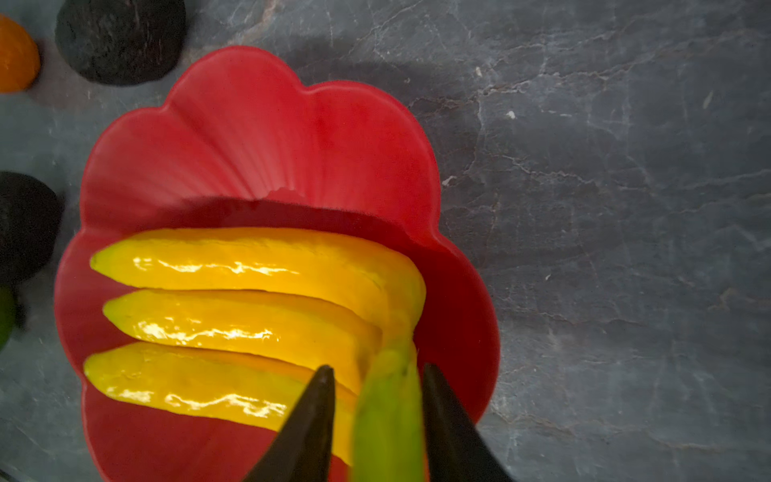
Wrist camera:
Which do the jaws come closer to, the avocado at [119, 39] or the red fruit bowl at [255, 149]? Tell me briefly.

The answer is the red fruit bowl.

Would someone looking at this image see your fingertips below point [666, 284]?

Yes.

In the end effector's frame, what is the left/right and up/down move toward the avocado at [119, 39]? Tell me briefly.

Move the gripper 170 mm left and 113 mm up.

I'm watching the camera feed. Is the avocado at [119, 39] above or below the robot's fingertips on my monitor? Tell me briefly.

In the frame, the avocado at [119, 39] is above the robot's fingertips.

